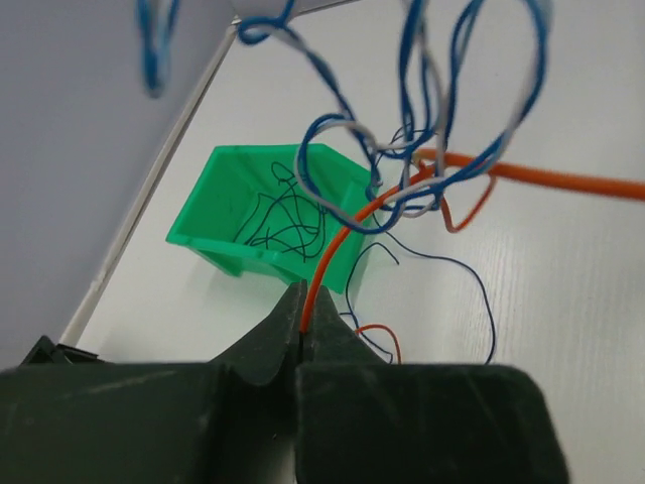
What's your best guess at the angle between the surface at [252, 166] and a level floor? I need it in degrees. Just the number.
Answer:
85
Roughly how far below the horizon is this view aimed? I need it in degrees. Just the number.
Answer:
51
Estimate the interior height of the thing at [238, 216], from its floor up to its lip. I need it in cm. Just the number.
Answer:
7
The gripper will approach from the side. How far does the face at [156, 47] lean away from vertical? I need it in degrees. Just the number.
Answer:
2
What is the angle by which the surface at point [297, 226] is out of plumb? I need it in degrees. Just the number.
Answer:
86
